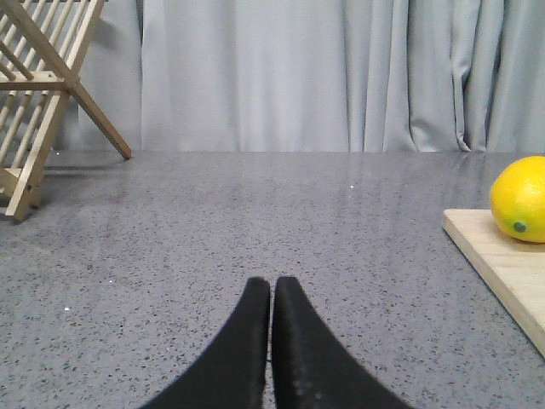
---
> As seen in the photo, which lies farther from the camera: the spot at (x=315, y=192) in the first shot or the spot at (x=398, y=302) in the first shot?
the spot at (x=315, y=192) in the first shot
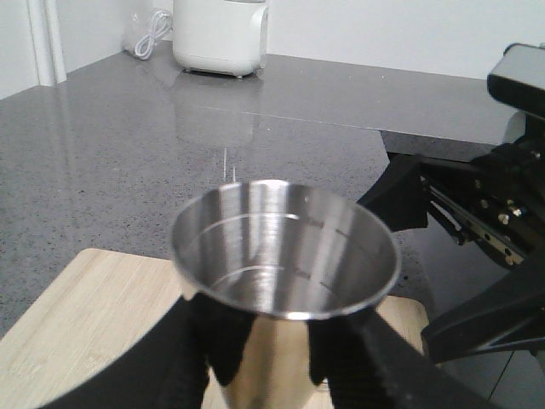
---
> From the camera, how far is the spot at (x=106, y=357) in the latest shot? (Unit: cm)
25.3 centimetres
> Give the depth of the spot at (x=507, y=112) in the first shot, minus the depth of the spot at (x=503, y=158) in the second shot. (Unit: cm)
47.4 centimetres
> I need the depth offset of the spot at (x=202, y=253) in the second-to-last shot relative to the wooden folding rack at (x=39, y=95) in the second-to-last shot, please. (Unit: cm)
-16.7 centimetres
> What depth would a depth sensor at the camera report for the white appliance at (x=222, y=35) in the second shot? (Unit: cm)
88.8 centimetres
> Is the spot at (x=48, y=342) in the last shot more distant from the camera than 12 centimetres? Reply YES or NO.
YES
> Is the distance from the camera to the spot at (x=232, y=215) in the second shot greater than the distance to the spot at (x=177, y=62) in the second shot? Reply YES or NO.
NO
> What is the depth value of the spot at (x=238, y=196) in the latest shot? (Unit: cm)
10.3 centimetres
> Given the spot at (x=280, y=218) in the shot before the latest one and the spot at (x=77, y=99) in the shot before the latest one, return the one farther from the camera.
the spot at (x=77, y=99) in the shot before the latest one
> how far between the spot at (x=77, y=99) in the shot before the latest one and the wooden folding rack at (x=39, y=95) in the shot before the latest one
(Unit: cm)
4.7 centimetres
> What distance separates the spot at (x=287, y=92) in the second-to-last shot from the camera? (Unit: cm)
72.3 centimetres
